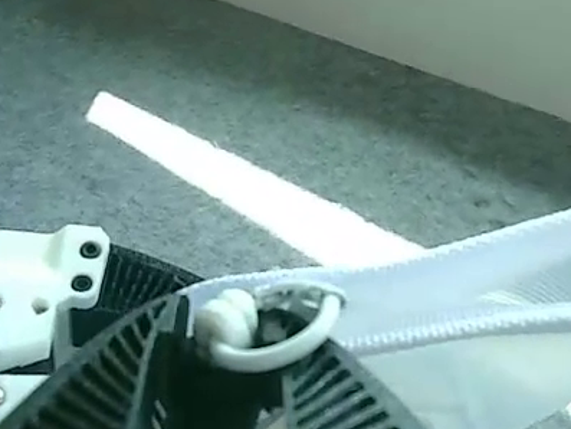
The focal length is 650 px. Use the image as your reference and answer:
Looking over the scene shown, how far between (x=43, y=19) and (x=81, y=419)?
66.6 cm

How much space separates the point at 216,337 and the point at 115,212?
0.356m

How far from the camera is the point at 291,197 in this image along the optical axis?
0.466 m

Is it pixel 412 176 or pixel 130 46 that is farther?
pixel 130 46

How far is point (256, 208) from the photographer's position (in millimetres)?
457

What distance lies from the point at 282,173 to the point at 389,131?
3.98 inches

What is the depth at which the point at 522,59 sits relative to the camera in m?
0.535

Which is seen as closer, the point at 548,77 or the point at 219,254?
the point at 219,254

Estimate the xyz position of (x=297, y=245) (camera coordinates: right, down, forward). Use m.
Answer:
(0.008, 0.021, 0.432)

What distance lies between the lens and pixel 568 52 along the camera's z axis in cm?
51.0

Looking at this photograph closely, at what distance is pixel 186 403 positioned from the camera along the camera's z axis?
117 millimetres

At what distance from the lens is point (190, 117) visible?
539mm

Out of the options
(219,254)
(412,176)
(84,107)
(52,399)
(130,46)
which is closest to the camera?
(52,399)

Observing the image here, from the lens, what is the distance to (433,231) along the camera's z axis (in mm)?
444

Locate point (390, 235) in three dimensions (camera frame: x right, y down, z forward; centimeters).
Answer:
(7.0, 1.4, 44.0)

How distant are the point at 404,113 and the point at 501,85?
8.9 cm

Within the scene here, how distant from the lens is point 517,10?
515 millimetres
